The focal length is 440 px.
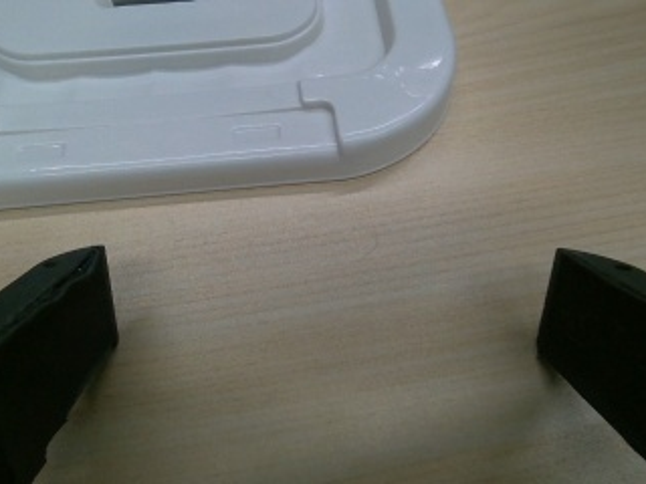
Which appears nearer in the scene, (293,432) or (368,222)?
(293,432)

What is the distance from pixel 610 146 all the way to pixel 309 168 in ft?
0.287

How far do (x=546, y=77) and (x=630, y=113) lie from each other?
0.085ft

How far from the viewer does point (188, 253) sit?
10.8 cm

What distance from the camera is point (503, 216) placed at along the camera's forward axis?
4.68 inches

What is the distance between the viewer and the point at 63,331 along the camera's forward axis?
0.067m

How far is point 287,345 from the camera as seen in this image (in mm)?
100

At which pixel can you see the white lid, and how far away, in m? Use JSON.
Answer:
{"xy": [162, 91], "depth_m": 0.122}

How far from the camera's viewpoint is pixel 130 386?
9.4 cm

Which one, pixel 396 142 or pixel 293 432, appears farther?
pixel 396 142

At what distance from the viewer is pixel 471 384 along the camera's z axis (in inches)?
3.94

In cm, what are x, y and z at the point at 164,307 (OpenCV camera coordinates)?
(-3.8, 1.6, 10.2)

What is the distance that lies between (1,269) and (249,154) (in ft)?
0.225

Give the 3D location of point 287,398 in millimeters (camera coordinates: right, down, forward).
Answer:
(-8, 34, 95)

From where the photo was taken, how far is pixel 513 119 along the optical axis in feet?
0.438

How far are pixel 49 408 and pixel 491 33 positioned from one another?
160 mm

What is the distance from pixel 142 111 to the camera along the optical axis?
4.49 inches

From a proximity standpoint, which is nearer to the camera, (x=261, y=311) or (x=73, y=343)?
(x=73, y=343)
